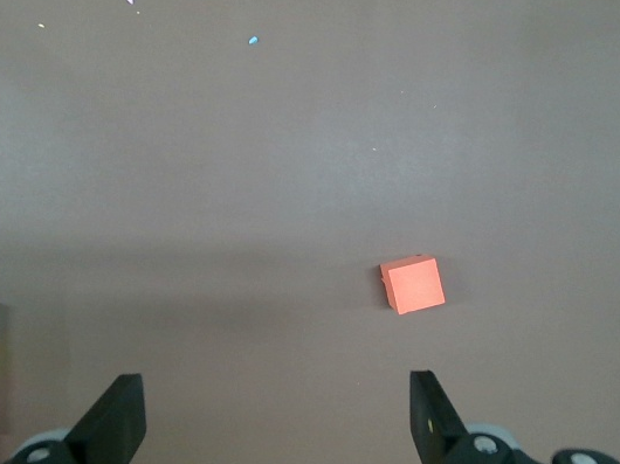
Is the orange block seen at (411, 278) less than 20 centimeters from where the fingers end? (yes/no)
no
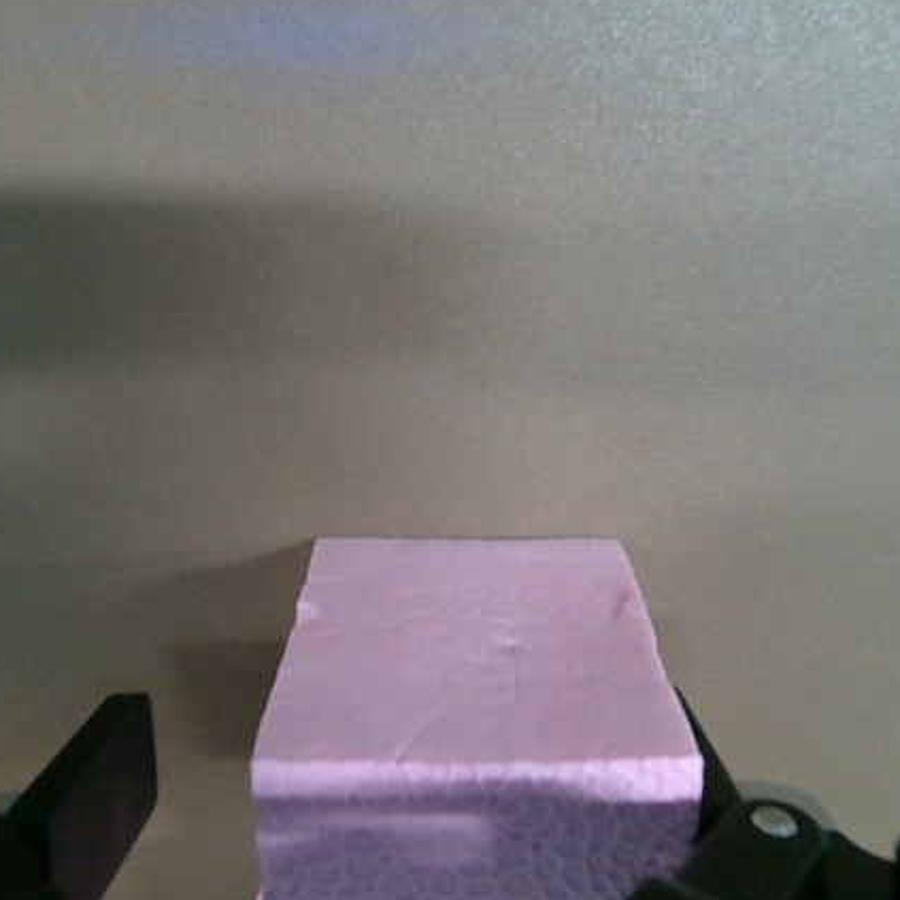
Is the pink block seen at (477, 737) less than 12 centimeters from where the fingers end? (yes/no)
yes
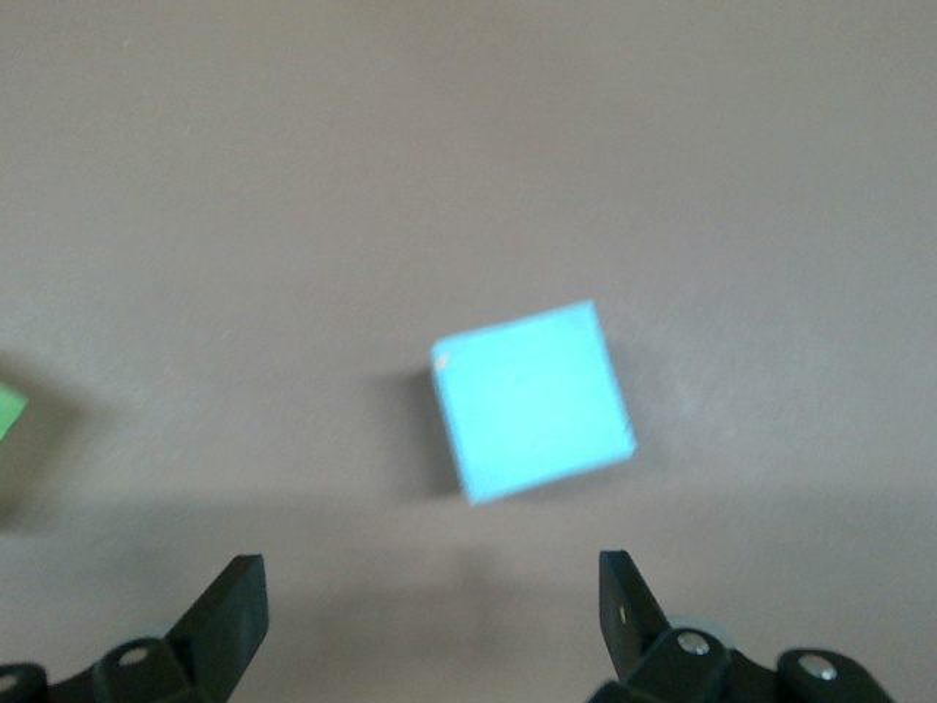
Is the light blue block seen at (532, 406) less than 3.8 centimeters from where the fingers end? (yes/no)
no
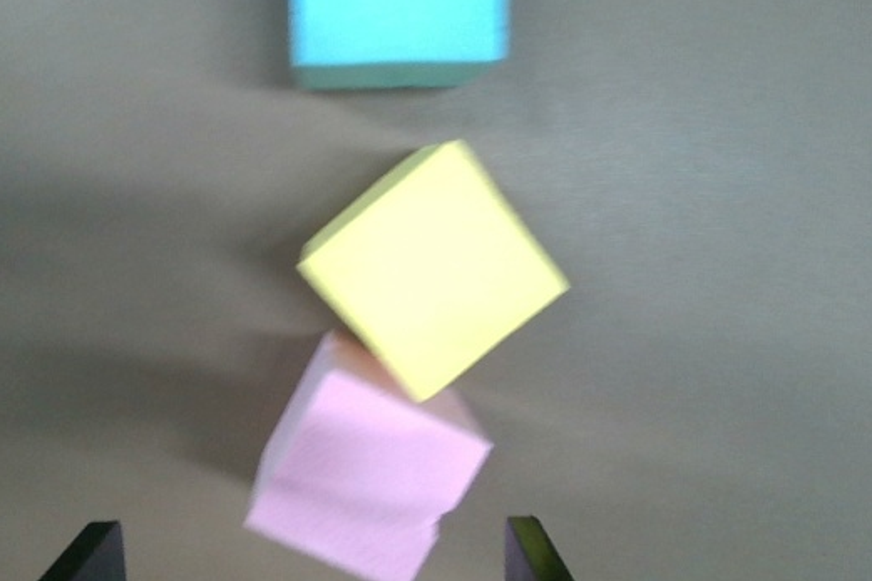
Is the pink block seen at (364, 467) less than 10 centimeters from where the fingers end? (yes/no)
yes
